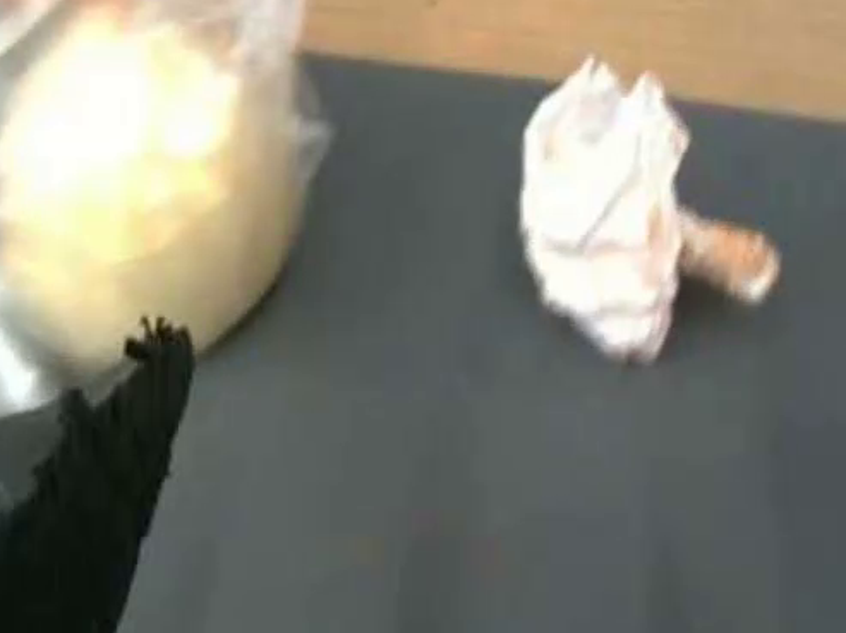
Q1. From end to end, how long is the small orange-tipped scrap, in cm?
A1. 2.7

Q2. How far is the crumpled white tissue located from the plastic bag, in cm?
A2. 12.2

Q3. Let me know the depth of the crumpled white tissue. I need it in cm.
A3. 20.6

